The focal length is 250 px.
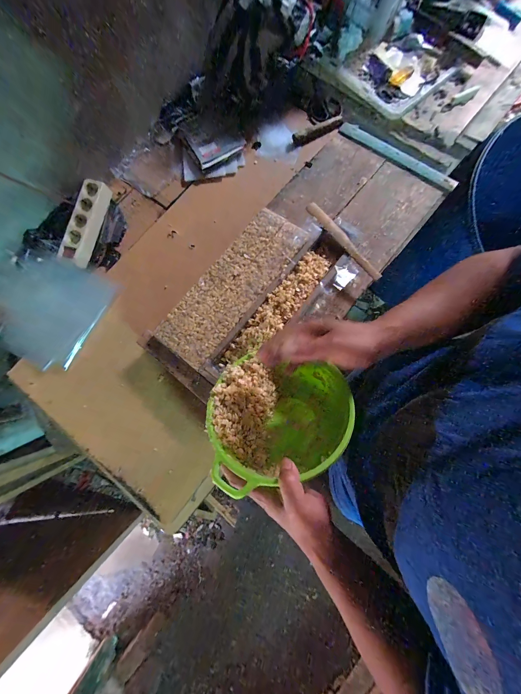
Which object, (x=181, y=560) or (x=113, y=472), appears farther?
(x=181, y=560)

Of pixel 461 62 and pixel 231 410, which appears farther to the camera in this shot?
pixel 461 62

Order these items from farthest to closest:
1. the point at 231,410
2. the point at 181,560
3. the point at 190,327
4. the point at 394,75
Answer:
the point at 181,560 > the point at 394,75 > the point at 190,327 > the point at 231,410

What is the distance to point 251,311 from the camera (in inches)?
20.13

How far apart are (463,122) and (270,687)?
2.29 meters

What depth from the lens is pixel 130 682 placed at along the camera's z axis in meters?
1.14

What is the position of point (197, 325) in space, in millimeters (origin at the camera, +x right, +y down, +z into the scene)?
(-126, -44, 509)

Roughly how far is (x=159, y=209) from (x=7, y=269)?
40.3 cm

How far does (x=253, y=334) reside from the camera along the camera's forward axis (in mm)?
488

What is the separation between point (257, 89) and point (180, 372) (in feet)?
2.56

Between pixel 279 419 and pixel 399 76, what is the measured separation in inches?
37.30

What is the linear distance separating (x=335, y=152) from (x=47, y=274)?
76.9 cm

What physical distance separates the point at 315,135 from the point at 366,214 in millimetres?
308

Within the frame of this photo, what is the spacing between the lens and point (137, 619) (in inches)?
52.57

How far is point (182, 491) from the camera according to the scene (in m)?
0.53

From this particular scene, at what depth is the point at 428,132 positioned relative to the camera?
0.66 meters

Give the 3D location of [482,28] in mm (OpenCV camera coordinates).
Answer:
(594, -854, 676)

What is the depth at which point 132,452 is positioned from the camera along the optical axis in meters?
0.54

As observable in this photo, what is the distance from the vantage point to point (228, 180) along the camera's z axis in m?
0.68

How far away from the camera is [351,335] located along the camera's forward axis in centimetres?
29.3

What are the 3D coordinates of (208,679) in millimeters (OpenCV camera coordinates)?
(-262, 1669, 1262)

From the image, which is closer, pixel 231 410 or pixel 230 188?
pixel 231 410

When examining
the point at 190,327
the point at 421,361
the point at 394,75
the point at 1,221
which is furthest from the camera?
the point at 394,75
